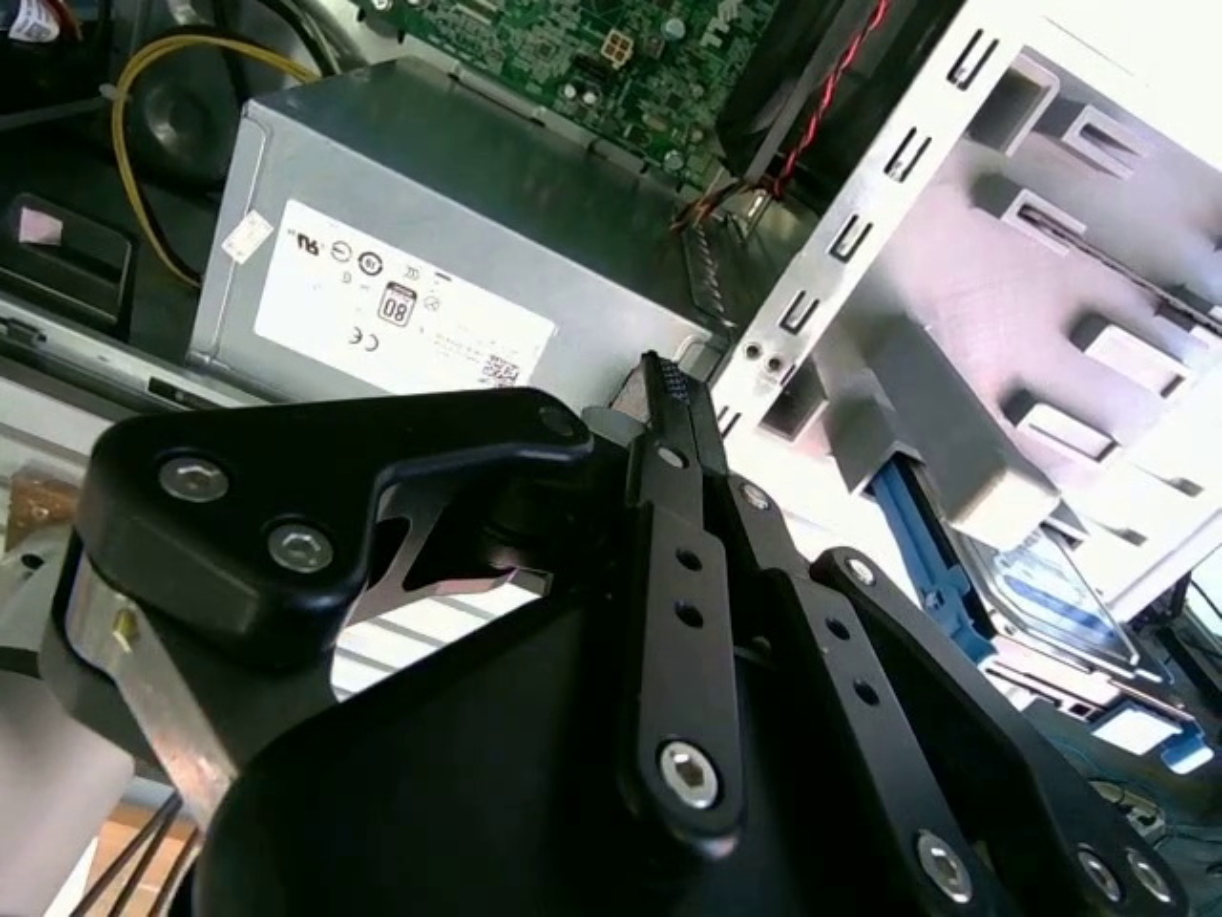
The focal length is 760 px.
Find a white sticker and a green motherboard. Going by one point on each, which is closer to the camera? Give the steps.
White sticker: at (350, 300), depth ≈ 21.1 cm
Green motherboard: at (642, 71), depth ≈ 30.3 cm
Comparison: 21.1 < 30.3
Answer: white sticker
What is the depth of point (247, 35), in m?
0.309
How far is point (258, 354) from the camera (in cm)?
22.0
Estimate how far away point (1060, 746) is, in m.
1.737
